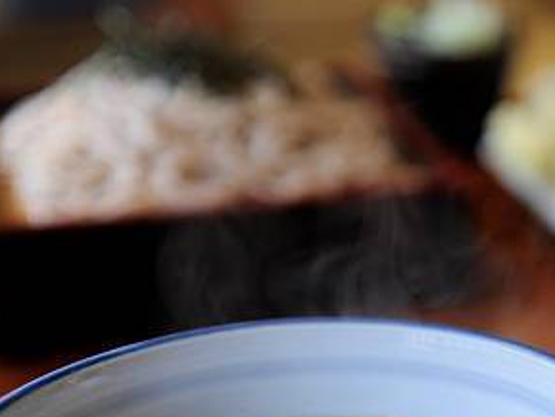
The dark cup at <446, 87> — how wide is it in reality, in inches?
2.3 in
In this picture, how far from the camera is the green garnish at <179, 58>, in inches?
32.1 in
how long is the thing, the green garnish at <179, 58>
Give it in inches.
3.1 in
